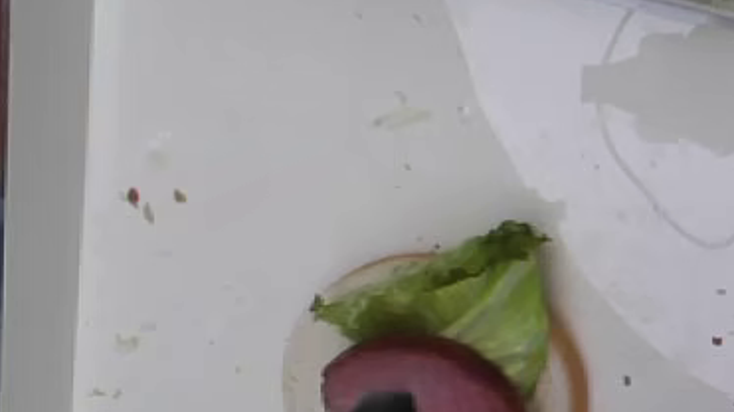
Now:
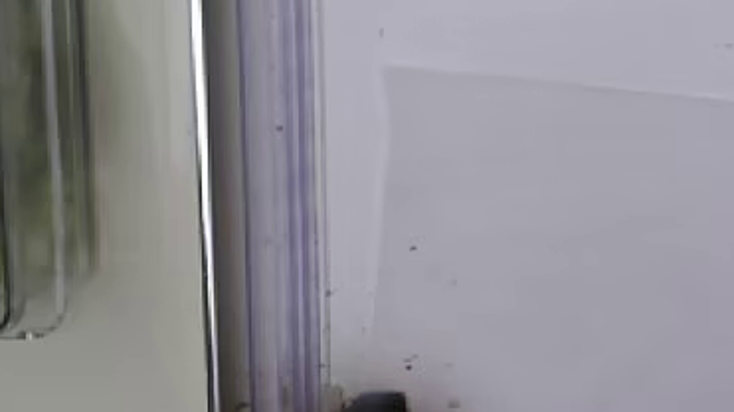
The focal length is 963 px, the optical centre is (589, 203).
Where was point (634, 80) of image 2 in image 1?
out of view
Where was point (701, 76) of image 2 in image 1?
out of view
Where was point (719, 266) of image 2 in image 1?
out of view
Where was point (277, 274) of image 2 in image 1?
out of view
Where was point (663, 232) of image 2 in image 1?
out of view
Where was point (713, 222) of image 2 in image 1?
out of view
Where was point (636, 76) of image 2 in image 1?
out of view
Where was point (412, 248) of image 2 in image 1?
out of view
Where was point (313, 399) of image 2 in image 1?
out of view
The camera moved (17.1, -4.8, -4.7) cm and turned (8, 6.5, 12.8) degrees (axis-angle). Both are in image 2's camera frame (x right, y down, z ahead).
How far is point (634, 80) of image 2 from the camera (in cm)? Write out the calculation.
Same point in image 1: out of view, so can't triangulate
Depth ≈ 30.6 cm
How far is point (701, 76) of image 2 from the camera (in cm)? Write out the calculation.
Same point in image 1: out of view, so can't triangulate
Depth ≈ 30.6 cm
